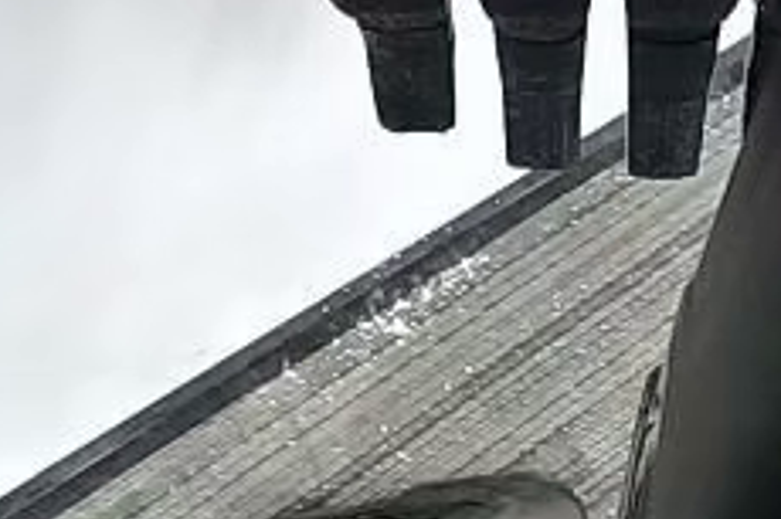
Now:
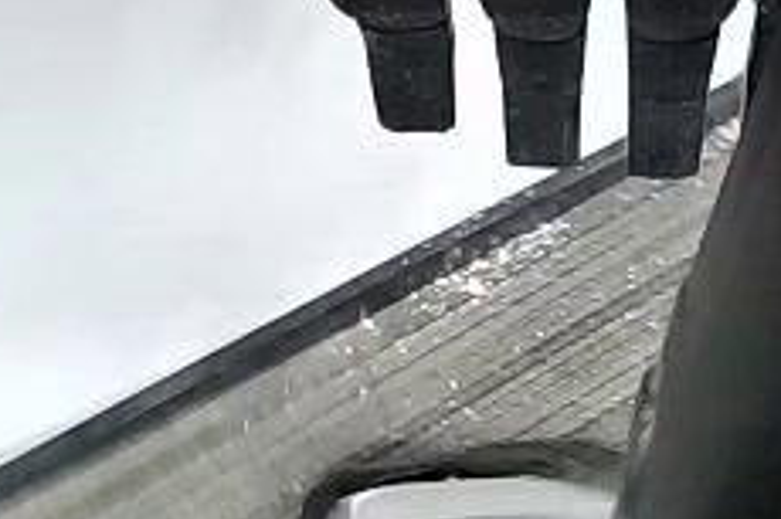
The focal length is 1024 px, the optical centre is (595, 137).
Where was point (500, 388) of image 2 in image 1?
[432, 427]
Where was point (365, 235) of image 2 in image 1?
[281, 285]
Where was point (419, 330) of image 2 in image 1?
[345, 375]
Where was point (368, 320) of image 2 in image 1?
[291, 370]
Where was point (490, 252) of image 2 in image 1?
[413, 290]
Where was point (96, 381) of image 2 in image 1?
[7, 459]
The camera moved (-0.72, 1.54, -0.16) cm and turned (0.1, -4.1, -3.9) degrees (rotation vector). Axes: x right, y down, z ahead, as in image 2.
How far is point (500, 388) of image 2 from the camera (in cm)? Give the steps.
Match in image 1: (432, 427)
Lens distortion: small
With the camera's turn undone = (432, 427) rotated by (-0.1, 4.1, 3.9) degrees = (487, 417)
Shift in y = 417 − 388 = 29 px
Pixels from centre = 417 − 137 = 280 px
Depth = (focal length × move down − pixels from centre × move ahead) / shift = (1024 × 1.54 − 280 × (-0.16)) / 29 = (1576.96 − (-44.8)) / 29 = 1621.76 / 29 = 55.9 cm
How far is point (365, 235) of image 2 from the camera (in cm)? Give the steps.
Match in image 1: (281, 285)
Lens distortion: small
With the camera's turn undone = (281, 285) rotated by (-0.1, 4.1, 3.9) degrees = (350, 265)
Shift in y = 265 − 235 = 30 px
Pixels from centre = 265 − 137 = 128 px
Depth = (focal length × move down − pixels from centre × move ahead) / shift = (1024 × 1.54 − 128 × (-0.16)) / 30 = (1576.96 − (-20.48)) / 30 = 1597.44 / 30 = 53.2 cm
